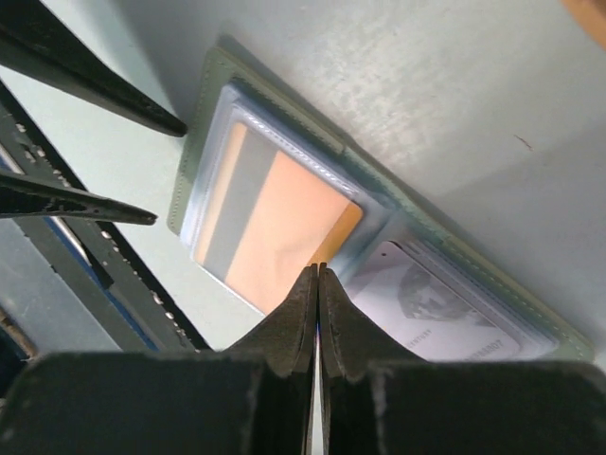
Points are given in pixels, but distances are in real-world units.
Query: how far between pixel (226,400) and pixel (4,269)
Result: 518 millimetres
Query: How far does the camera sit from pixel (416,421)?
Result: 29 millimetres
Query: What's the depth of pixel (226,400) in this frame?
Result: 31 millimetres
